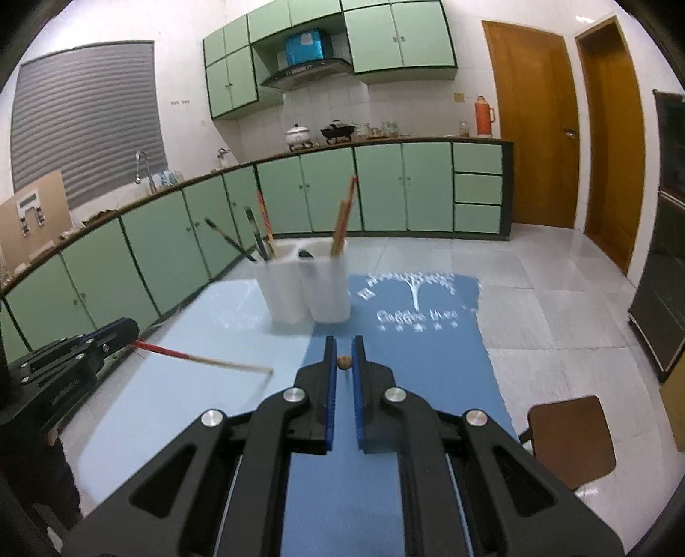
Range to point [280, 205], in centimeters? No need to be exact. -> 227
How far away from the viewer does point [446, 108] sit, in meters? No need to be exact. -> 1.82
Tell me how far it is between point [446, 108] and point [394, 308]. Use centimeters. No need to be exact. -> 224
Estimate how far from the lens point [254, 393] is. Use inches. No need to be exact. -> 12
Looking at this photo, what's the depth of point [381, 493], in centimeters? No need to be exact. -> 18
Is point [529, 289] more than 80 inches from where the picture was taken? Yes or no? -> No.
